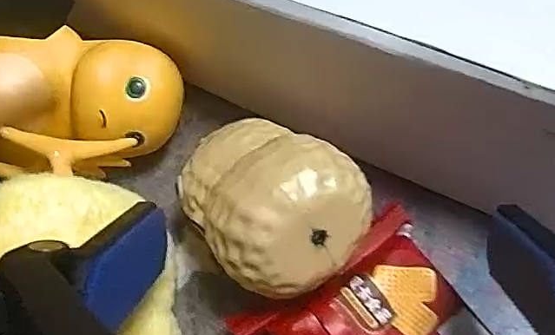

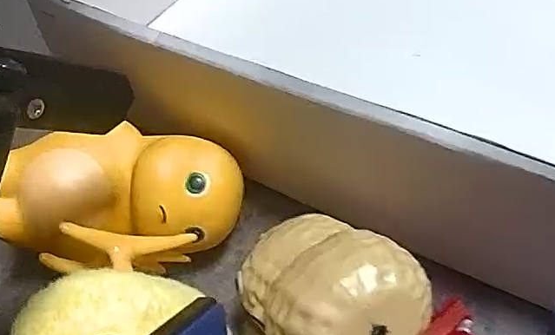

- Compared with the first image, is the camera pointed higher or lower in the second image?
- higher
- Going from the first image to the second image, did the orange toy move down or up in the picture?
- down
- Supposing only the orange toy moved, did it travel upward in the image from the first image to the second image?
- no
